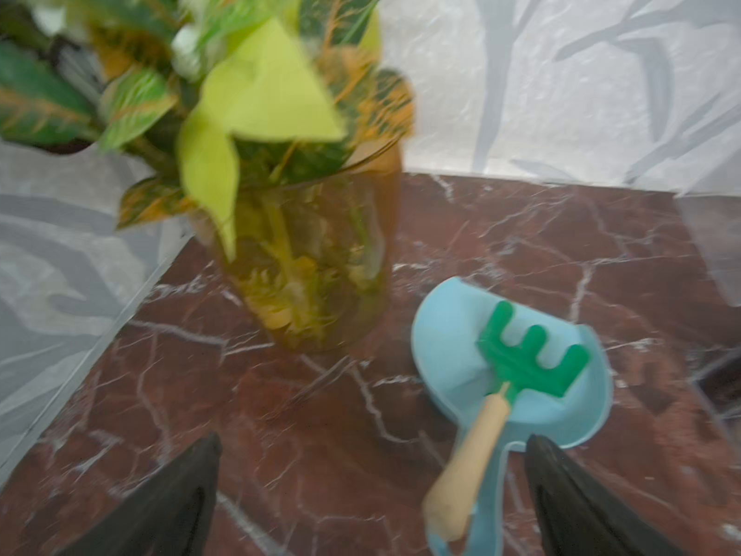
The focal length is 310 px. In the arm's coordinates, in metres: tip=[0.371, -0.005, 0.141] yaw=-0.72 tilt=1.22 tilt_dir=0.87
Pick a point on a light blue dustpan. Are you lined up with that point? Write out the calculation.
Light blue dustpan: pixel (456, 307)
Where the gripper would land if lowered vertically: (379, 521)
Error right in the image ≈ 0.076 m
Error up in the image ≈ 0.151 m
Image right, in the arm's axes = (cos(yaw), sin(yaw)) = (cos(-0.72), sin(-0.72)) = (0.752, -0.659)
Image up, in the arm's axes = (-sin(yaw), cos(yaw)) = (0.659, 0.752)
Move = error right × image right + error up × image up = 0.076 × (0.752, -0.659) + 0.151 × (0.659, 0.752) = (0.157, 0.063) m
New position = tip + move = (0.371, -0.005) + (0.157, 0.063) = (0.528, 0.058) m
Distance to move = √(0.157² + 0.063²) = 0.169 m
Lined up (within 0.02 m)? 0.169 ≥ 0.02, so no
